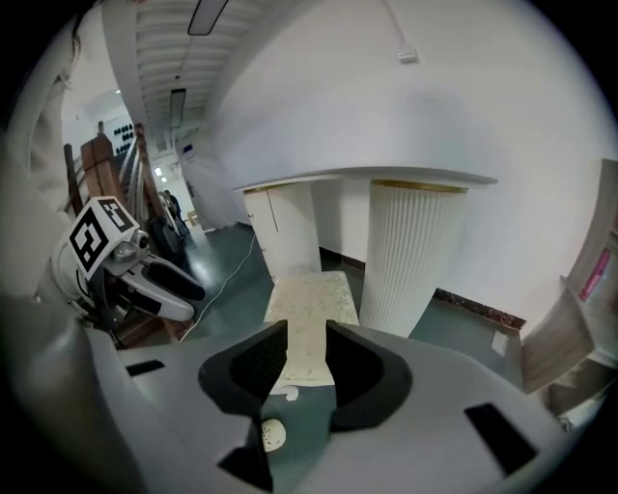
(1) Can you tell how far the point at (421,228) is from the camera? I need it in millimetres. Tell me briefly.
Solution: The estimated depth of the point at (421,228) from the camera is 282 millimetres.
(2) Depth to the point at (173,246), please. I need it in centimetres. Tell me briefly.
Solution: The depth of the point at (173,246) is 151.2 centimetres.
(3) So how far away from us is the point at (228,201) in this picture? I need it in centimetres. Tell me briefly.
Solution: The point at (228,201) has a depth from the camera of 264.7 centimetres.
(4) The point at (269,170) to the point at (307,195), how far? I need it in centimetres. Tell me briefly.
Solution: The straight-line distance between the point at (269,170) and the point at (307,195) is 83.8 centimetres.
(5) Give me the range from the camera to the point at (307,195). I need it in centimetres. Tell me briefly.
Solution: Looking through the camera, the point at (307,195) is about 77.8 centimetres away.
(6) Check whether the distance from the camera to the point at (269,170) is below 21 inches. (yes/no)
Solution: no
